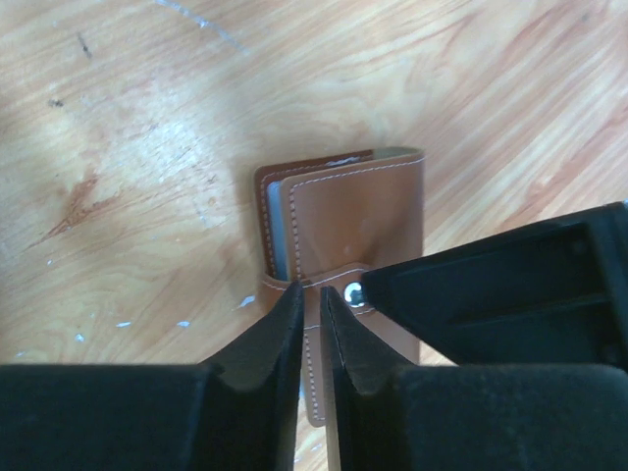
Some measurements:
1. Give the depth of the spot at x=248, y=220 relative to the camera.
16.4 centimeters
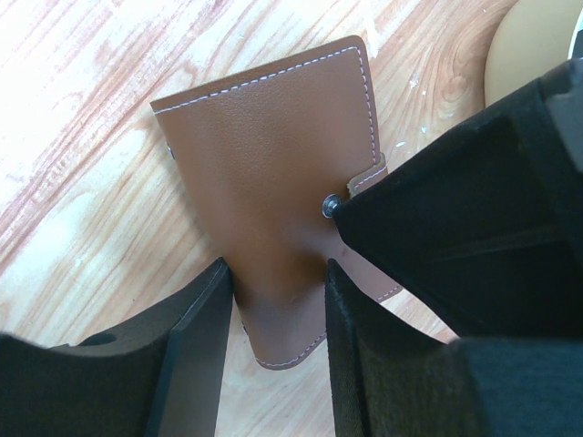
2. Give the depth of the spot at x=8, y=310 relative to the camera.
13.0 centimeters
